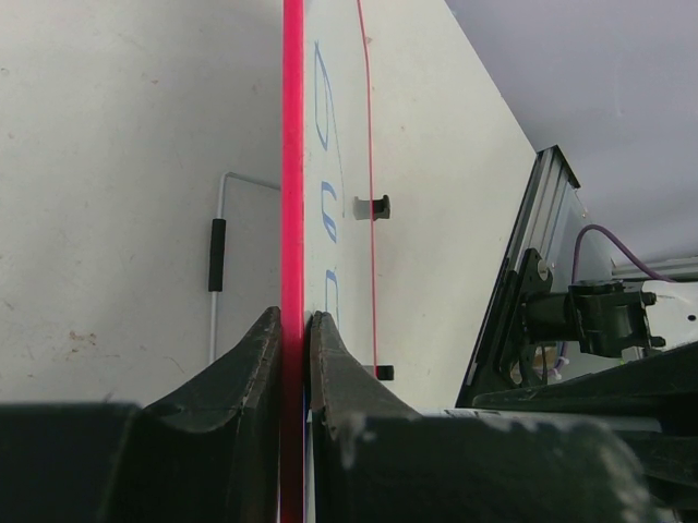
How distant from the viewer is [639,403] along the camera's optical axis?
0.195 m

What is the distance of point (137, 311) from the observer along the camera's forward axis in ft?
0.973

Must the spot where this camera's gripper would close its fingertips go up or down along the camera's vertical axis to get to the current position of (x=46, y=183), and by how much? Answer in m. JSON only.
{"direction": "up", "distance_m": 0.066}

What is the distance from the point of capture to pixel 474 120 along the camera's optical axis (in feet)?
2.051

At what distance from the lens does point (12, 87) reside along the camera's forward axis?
26.3 centimetres

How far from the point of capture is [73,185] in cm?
27.9

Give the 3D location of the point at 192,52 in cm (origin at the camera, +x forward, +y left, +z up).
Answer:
(35.0, 11.9, 15.8)

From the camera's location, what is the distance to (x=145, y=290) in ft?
0.992

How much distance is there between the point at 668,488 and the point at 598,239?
747 mm

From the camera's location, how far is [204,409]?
72mm

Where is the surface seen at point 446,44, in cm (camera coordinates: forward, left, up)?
(60.4, -12.1, 27.3)

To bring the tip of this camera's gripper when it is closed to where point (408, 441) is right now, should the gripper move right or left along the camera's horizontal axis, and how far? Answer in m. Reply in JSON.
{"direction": "right", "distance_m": 0.020}

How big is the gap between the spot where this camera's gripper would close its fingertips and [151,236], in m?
0.202

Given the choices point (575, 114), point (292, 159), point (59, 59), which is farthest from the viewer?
point (575, 114)

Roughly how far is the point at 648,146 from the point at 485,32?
0.299 meters

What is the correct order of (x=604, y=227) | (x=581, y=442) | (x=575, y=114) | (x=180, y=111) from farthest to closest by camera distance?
(x=604, y=227) → (x=575, y=114) → (x=180, y=111) → (x=581, y=442)

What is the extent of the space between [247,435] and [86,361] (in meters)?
0.256

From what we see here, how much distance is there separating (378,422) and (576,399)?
0.656 ft

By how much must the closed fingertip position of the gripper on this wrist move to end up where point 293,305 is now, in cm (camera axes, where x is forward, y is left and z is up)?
(-2.4, -0.1, 0.7)

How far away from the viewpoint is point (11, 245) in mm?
252

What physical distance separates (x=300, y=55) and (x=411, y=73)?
442 mm

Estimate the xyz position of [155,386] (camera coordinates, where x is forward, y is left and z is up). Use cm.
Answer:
(29.8, 12.7, -8.2)

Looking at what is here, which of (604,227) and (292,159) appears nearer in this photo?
(292,159)

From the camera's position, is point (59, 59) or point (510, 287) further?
point (510, 287)

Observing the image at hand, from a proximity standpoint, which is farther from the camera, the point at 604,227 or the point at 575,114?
the point at 604,227

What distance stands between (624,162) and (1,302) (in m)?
0.824

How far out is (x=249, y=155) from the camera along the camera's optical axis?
373mm
